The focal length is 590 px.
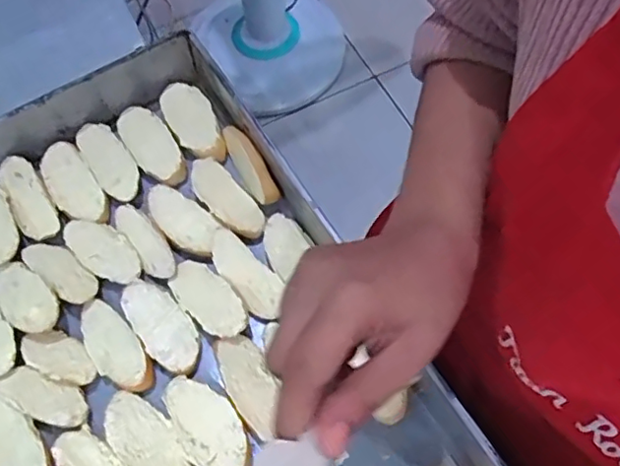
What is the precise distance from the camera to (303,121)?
1.345 meters

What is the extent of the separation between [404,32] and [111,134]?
117.7 cm

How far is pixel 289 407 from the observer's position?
0.839 feet

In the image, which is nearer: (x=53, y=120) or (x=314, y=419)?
(x=314, y=419)

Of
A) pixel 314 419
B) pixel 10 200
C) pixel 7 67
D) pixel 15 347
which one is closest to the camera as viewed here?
pixel 314 419

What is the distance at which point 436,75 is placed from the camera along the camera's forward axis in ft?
1.346

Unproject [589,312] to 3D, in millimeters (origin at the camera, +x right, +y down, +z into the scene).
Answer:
(108, 31, 234)

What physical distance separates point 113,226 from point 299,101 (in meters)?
0.896

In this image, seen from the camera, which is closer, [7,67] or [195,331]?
[195,331]

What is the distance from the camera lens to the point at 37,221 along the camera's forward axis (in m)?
0.526

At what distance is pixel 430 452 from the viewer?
17.49 inches

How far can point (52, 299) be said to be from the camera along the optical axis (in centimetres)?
47.9

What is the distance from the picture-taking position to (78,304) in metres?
0.483

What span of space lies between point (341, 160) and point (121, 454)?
950 mm

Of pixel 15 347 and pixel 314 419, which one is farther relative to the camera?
pixel 15 347

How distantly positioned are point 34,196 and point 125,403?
8.36 inches

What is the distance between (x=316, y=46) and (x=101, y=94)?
0.937 meters

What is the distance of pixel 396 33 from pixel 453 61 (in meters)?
1.229

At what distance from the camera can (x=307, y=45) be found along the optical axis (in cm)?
140.8

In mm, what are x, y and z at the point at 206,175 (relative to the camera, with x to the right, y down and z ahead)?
(-96, -53, 547)

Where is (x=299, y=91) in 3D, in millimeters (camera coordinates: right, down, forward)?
(-25, -326, 1372)

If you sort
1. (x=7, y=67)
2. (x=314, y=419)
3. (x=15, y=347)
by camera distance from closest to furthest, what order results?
1. (x=314, y=419)
2. (x=15, y=347)
3. (x=7, y=67)

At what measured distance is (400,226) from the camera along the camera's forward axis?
12.72 inches
